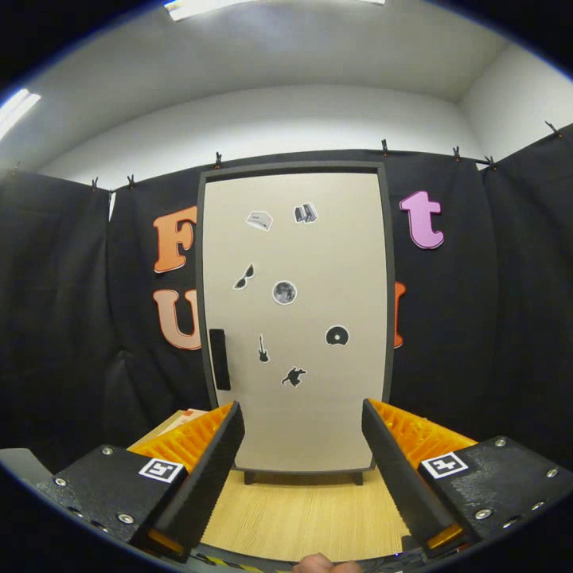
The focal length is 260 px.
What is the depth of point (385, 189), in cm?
42.6
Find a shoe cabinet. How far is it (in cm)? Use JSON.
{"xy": [296, 318], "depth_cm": 45.0}
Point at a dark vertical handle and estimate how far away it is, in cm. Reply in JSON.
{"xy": [219, 359], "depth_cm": 44.7}
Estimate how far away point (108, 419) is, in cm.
82.2
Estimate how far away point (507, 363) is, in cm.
80.0
